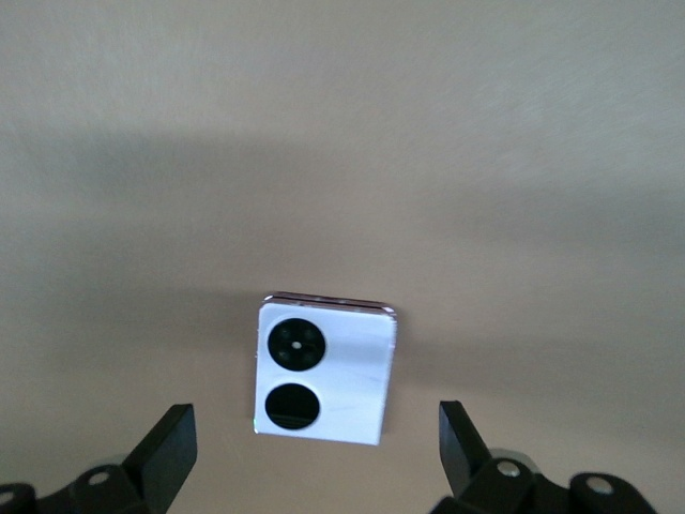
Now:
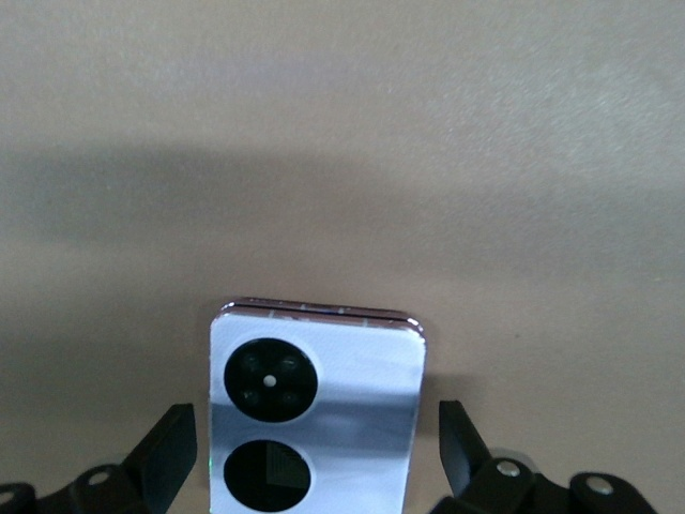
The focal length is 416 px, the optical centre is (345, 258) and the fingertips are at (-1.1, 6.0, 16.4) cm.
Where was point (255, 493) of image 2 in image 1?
[284, 417]
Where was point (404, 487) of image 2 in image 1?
[381, 415]
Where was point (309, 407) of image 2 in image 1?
[321, 361]
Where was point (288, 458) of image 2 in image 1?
[306, 395]
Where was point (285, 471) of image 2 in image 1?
[304, 403]
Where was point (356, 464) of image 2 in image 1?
[350, 399]
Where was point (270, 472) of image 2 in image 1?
[294, 404]
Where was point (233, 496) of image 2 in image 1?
[270, 419]
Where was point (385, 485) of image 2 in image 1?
[369, 414]
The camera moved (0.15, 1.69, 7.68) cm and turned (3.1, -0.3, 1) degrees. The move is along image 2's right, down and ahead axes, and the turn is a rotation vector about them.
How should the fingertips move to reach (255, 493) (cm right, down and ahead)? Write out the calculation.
Same point in image 1: (284, 417)
Lens distortion: small
Without the rotation = (284, 417) rotated by (-3.1, 0.3, -1) degrees = (288, 444)
Shift in y = 444 - 493 = -49 px
Pixels from centre = 444 - 258 = 186 px
Depth = (focal length · move down - pixels from centre · move ahead) / shift = (416 · 1.69 - 186 · 7.68) / (-49) = (703.04 - 1428.48) / (-49) = -725.44 / (-49) = 14.8 cm
Right of the camera = (x - centre x) · depth / focal length = (255 - 345) · 14.8 / 416 = -3.2 cm
Down from the camera = (y - centre y) · depth / focal length = (493 - 258) · 14.8 / 416 = 8.4 cm
Offset = (right, down, depth) - fingertips = (-3.2, 8.4, 14.8) - (-1.1, 6.0, 16.4) = (-2.1, 2.4, -1.6) cm
Between the fingers? no
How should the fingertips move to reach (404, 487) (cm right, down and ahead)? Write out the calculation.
Same point in image 1: (381, 415)
Lens distortion: small
Without the rotation = (381, 415) rotated by (-3.1, 0.3, -1) degrees = (387, 441)
Shift in y = 441 - 487 = -46 px
Pixels from centre = 441 - 258 = 183 px
Depth = (focal length · move down - pixels from centre · move ahead) / shift = (416 · 1.69 - 183 · 7.68) / (-46) = (703.04 - 1405.44) / (-46) = -702.4 / (-46) = 15.3 cm
Right of the camera = (x - centre x) · depth / focal length = (404 - 345) · 15.3 / 416 = 2.2 cm
Down from the camera = (y - centre y) · depth / focal length = (487 - 258) · 15.3 / 416 = 8.4 cm
Offset = (right, down, depth) - fingertips = (2.2, 8.4, 15.3) - (-1.1, 6.0, 16.4) = (3.3, 2.4, -1.1) cm
Between the fingers? no
